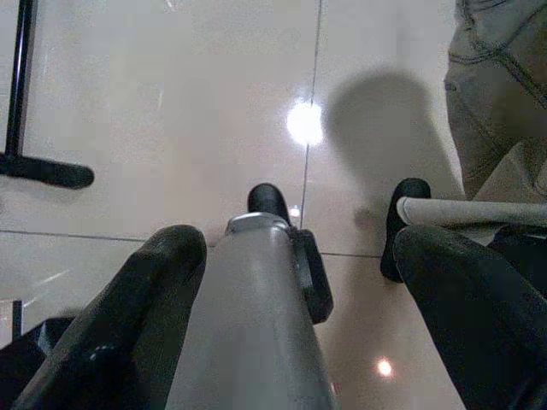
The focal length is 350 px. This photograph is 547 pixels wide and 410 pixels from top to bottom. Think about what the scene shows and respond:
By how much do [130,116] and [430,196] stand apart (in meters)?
0.55

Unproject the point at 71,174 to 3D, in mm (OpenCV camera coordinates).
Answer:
(-349, -54, 589)

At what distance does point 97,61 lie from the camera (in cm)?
59.4

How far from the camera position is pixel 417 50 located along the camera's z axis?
59.9 centimetres

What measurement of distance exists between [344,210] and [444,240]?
54.9 centimetres

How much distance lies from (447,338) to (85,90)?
2.224 feet

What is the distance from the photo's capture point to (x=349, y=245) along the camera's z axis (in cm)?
63.1

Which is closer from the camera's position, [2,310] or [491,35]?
[491,35]

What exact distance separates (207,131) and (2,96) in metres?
0.35

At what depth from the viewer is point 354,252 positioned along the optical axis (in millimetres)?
632

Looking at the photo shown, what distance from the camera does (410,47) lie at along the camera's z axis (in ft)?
1.96

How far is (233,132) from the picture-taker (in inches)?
24.11

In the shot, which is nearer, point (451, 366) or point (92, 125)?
point (451, 366)

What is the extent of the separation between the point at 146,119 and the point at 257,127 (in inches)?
7.73

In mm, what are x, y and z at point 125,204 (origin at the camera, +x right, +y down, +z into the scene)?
(-271, -3, 625)

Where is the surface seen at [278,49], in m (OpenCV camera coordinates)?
(0.006, -0.273, 0.598)

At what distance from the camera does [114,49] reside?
592 millimetres

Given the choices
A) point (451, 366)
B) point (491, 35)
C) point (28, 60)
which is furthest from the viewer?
point (28, 60)

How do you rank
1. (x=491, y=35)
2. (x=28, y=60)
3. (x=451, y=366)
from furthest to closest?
(x=28, y=60) → (x=491, y=35) → (x=451, y=366)

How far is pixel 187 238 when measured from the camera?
95 millimetres

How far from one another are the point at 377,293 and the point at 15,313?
668 mm

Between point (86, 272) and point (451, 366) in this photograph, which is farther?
point (86, 272)

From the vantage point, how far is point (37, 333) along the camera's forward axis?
0.55m
